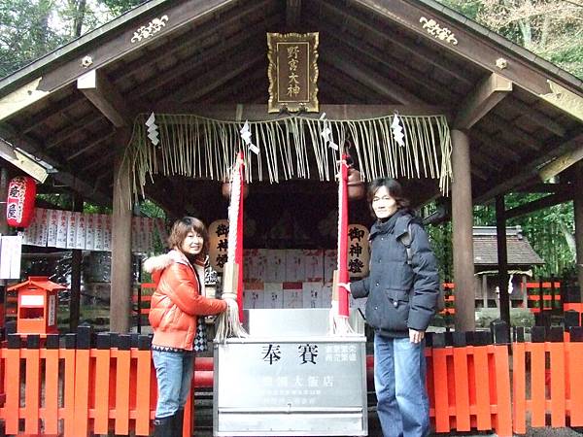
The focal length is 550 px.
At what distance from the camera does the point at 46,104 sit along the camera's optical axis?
4977mm

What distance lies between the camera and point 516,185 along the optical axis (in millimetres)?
8062

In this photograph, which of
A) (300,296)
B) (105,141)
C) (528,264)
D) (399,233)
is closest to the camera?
(399,233)

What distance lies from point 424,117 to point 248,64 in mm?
2003

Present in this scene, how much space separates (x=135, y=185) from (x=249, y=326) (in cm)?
179

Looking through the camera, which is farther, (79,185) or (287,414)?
(79,185)

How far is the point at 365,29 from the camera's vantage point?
5297 millimetres

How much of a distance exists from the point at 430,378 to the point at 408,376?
99cm

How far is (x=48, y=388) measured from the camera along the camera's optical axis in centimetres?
473

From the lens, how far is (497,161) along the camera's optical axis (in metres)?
7.72

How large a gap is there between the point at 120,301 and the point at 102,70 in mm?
2128

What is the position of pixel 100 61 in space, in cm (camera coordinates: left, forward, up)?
(162, 466, 133)

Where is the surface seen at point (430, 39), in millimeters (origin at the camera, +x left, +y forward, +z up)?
(-1224, 4832, 1574)

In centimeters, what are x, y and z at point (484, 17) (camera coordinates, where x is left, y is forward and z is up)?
(-592, 1689, 616)

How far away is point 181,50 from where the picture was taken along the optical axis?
523 centimetres

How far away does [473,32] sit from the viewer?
4.84m

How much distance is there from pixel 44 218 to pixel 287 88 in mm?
3583

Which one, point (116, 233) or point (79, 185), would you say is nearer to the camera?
point (116, 233)

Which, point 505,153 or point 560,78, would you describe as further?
point 505,153

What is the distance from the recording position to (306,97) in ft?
18.2

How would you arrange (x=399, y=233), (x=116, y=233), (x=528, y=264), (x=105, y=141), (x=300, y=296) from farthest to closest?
1. (x=528, y=264)
2. (x=300, y=296)
3. (x=105, y=141)
4. (x=116, y=233)
5. (x=399, y=233)

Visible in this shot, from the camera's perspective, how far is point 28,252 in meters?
12.0

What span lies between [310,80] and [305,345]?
8.79ft
